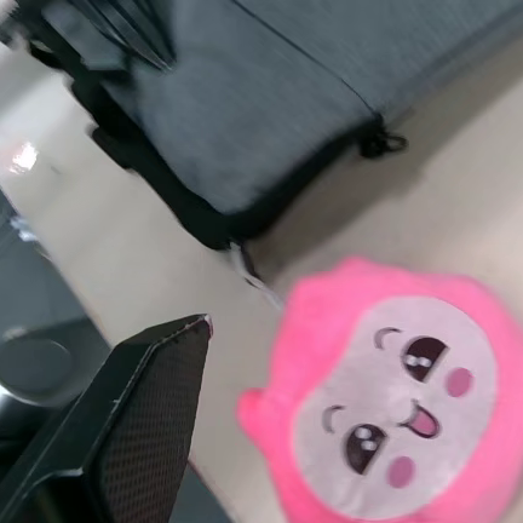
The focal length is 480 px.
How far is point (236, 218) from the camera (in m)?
0.182
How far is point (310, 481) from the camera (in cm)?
13.6
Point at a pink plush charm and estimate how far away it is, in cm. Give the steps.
Location: (395, 424)
Opposite edges: (272, 365), (517, 484)
Size in the image = √((517 − 272)² + (484 − 365)²) = 272 px
True size ≈ 8.0 cm
Distance = focal length × true size ÷ size in the image = 480 × 8.0 ÷ 272 = 14.1 cm
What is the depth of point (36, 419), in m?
0.381
